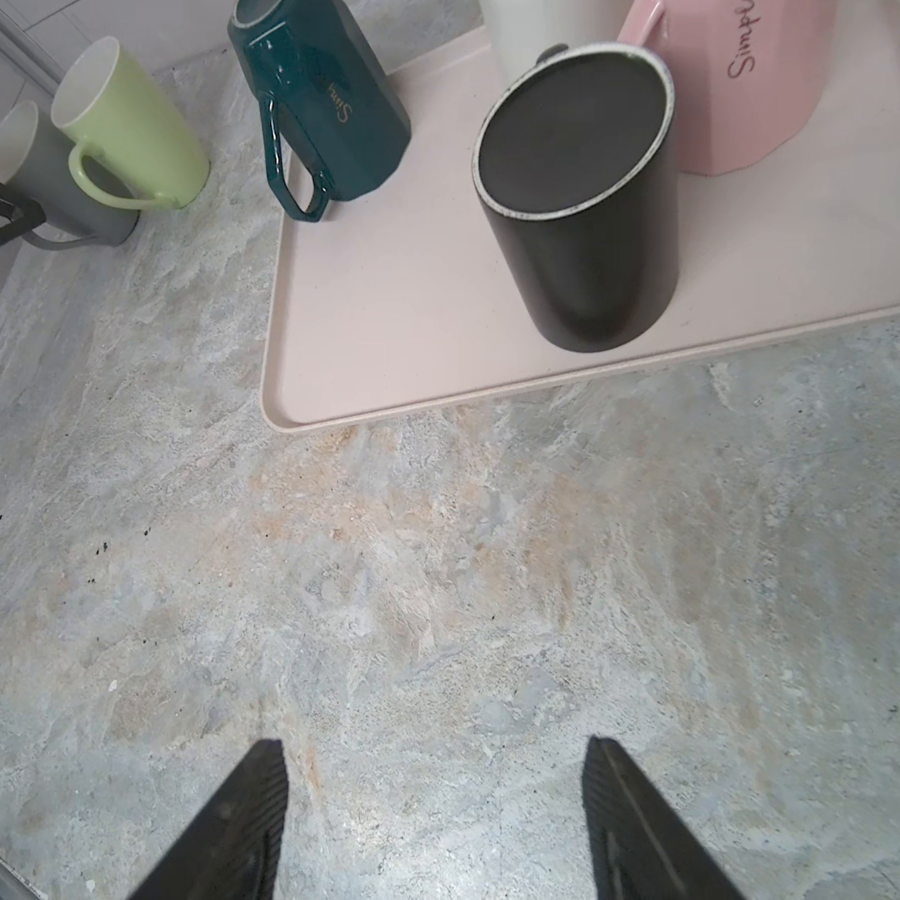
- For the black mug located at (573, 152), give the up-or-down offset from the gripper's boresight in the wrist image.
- 10.0 cm up
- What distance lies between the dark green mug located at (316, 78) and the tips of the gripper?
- 37.5 cm
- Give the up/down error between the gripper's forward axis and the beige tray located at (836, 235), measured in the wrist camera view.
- 6.9 cm up
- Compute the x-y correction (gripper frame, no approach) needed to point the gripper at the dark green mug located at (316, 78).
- 7.9 cm left; 14.6 cm up
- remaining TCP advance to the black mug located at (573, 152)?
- 17.9 cm
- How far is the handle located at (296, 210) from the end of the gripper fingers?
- 39.2 cm
